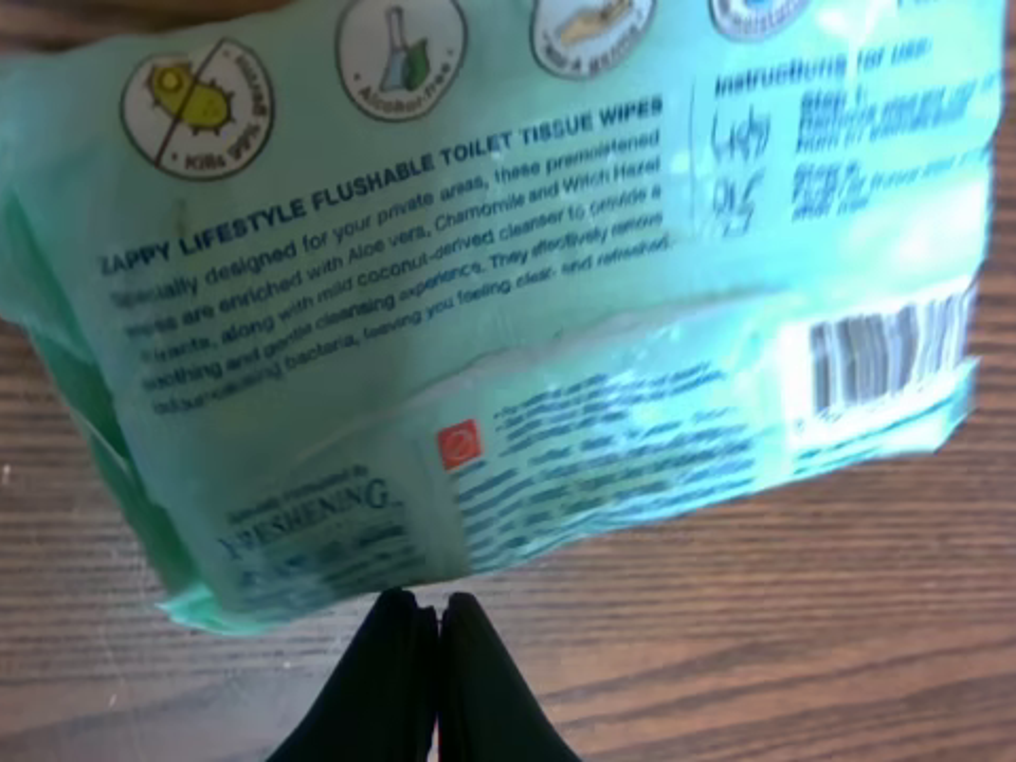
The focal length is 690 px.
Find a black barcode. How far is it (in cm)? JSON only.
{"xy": [887, 350], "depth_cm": 8.3}
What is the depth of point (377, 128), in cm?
6.8
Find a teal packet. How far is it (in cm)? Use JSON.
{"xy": [479, 278], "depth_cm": 7.4}
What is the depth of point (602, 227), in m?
0.074
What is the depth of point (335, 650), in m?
0.127
